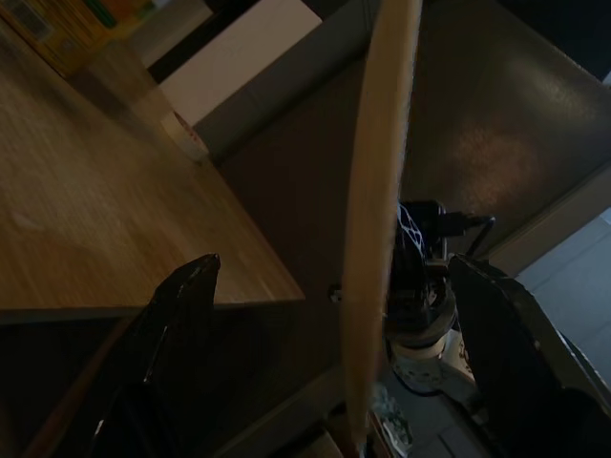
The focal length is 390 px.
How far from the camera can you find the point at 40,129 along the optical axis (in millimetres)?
248

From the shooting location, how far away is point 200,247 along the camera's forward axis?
0.354 meters

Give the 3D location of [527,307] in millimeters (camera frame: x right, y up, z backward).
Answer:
(43, -16, -77)

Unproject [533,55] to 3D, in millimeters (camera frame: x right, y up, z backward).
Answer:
(503, 389, -871)

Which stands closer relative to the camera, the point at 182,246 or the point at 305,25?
the point at 182,246

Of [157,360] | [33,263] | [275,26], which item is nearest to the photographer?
[157,360]

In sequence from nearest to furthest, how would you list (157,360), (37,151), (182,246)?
(157,360)
(37,151)
(182,246)

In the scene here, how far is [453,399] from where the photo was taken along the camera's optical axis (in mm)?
331

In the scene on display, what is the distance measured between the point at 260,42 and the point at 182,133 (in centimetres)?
35.8

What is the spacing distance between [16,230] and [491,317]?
0.190 metres

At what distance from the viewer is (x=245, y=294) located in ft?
1.178

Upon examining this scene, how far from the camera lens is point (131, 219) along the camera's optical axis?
0.280m

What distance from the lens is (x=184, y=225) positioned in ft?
1.187

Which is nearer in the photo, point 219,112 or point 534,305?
point 534,305

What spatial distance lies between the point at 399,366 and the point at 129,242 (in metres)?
0.231

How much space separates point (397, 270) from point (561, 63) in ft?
2.863

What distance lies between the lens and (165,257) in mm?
288

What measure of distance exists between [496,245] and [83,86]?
75.0cm

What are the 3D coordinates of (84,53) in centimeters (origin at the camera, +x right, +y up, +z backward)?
(-18.7, 14.4, -31.9)

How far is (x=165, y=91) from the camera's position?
35.21 inches

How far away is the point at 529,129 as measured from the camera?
83.6 cm
